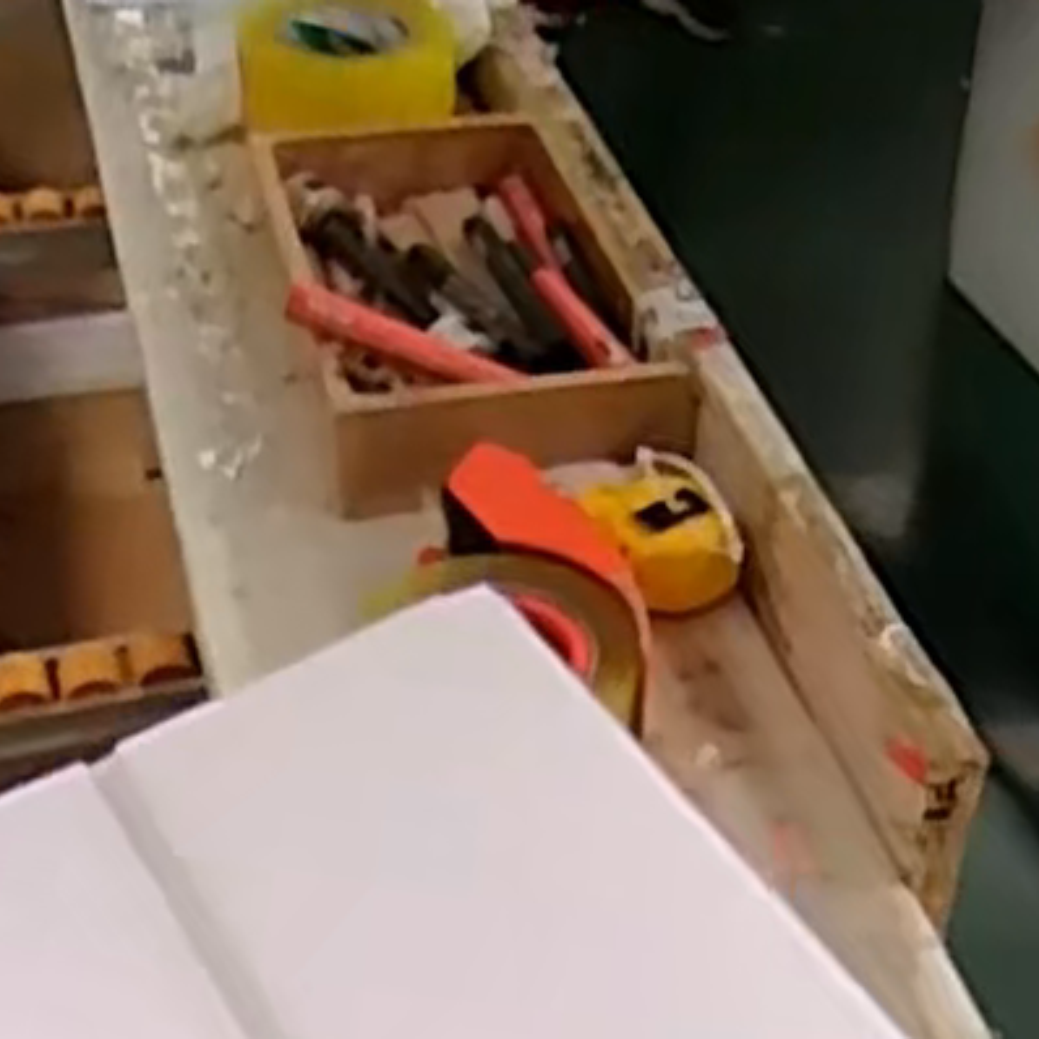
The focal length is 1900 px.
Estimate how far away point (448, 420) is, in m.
0.945
